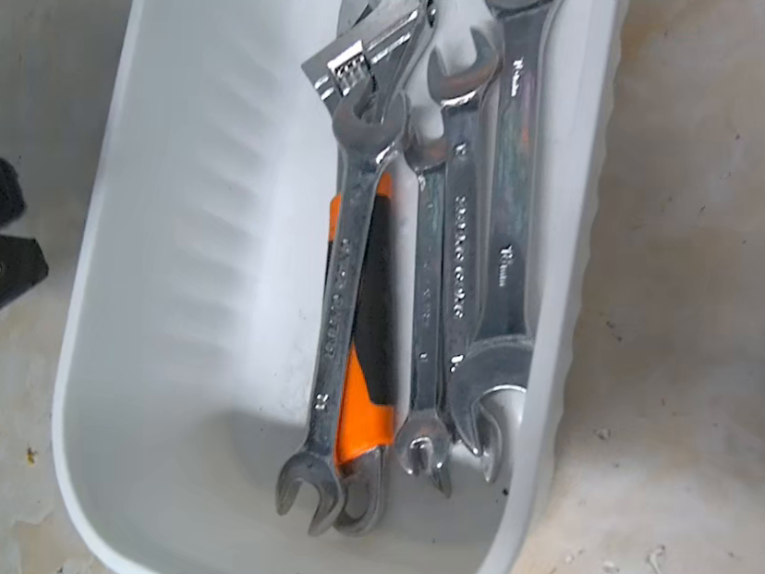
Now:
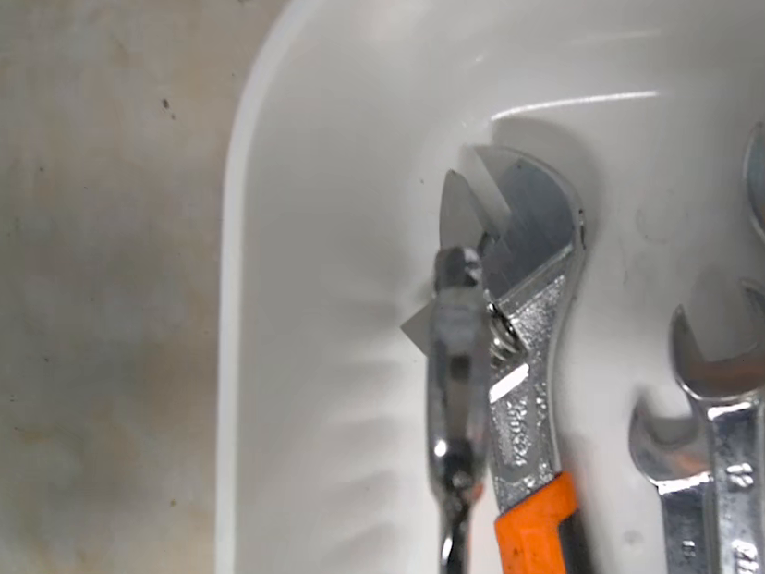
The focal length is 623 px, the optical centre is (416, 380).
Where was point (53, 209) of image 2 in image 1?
[48, 45]
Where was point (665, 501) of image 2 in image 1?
[423, 185]
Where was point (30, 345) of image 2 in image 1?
[8, 146]
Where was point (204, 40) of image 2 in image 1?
out of view
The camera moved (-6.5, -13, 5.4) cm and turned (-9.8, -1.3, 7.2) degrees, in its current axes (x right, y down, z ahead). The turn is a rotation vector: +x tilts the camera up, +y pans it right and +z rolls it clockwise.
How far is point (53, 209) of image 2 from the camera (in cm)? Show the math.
Same point in image 1: (48, 45)
Lens distortion: small, but non-square pixels can throw off triangulation
Depth by eye ≈ 24.7 cm
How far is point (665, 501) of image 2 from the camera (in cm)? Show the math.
Same point in image 1: (423, 185)
Lens distortion: small, but non-square pixels can throw off triangulation
Depth by eye ≈ 15.4 cm
